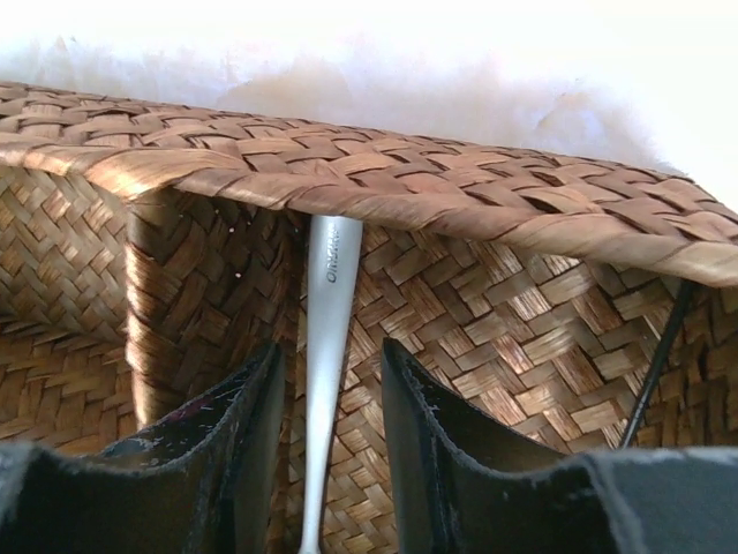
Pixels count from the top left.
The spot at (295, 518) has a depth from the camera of 19.1 cm.
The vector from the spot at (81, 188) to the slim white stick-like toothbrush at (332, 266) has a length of 10.0 cm.
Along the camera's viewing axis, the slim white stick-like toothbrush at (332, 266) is 15.3 cm out.
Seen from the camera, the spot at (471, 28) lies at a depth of 12.8 cm.
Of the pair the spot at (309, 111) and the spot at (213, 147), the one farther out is the spot at (309, 111).
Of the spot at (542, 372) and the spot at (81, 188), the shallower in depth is the spot at (542, 372).
